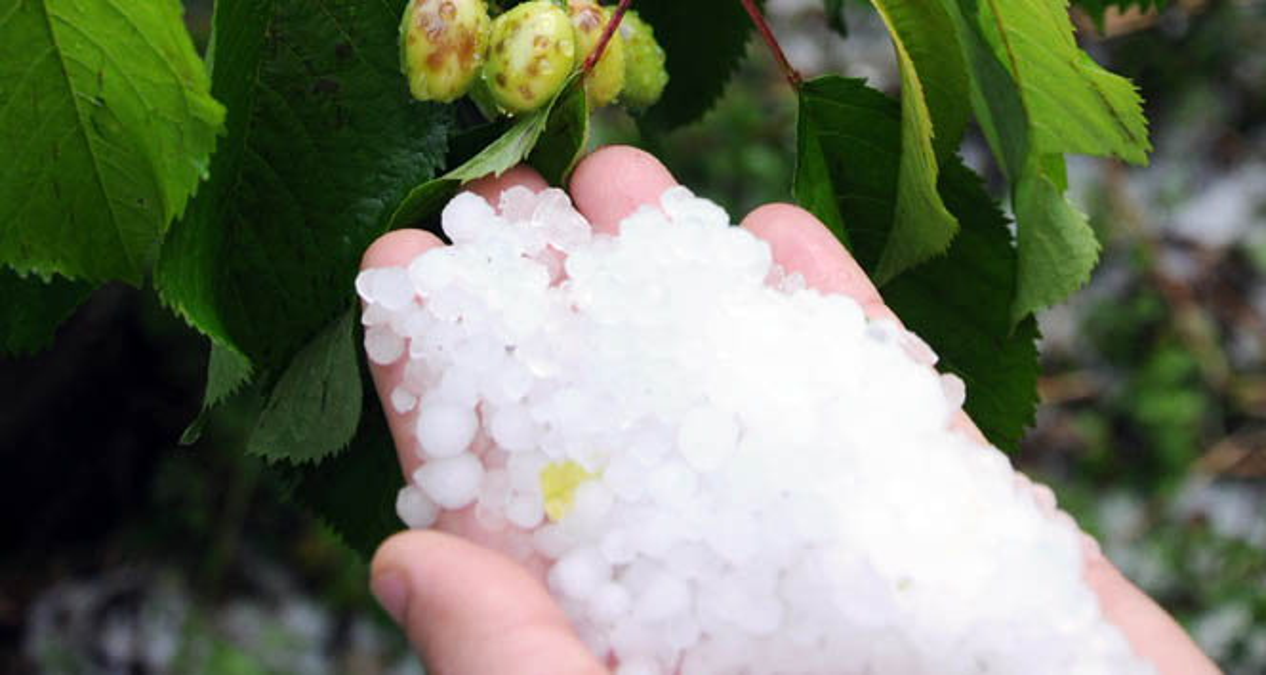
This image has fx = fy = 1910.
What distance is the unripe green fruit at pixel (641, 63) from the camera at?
about 38.7 centimetres

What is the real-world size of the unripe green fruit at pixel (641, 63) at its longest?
about 1.9 centimetres

